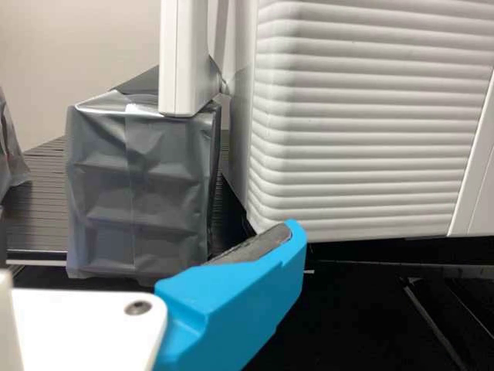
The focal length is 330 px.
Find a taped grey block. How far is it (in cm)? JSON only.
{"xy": [140, 194], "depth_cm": 21.4}
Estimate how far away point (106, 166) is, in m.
0.207
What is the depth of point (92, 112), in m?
0.196
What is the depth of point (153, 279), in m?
0.240
